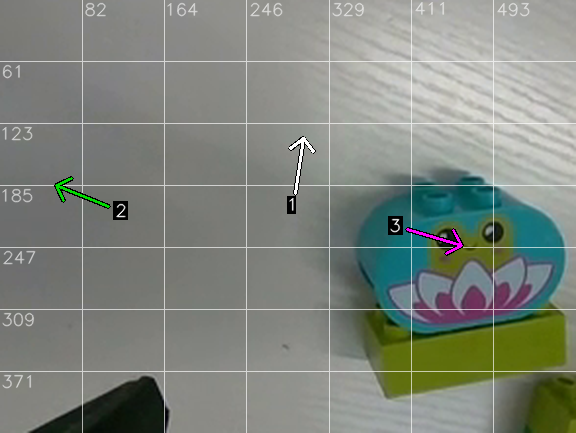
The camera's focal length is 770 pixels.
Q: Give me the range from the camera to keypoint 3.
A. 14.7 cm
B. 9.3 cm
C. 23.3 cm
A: C. 23.3 cm
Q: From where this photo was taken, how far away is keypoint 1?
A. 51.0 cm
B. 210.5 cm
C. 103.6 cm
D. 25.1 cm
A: D. 25.1 cm
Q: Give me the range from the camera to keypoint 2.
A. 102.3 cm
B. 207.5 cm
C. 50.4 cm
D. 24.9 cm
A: D. 24.9 cm
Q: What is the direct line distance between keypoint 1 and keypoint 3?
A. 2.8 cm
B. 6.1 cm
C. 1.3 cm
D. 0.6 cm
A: B. 6.1 cm
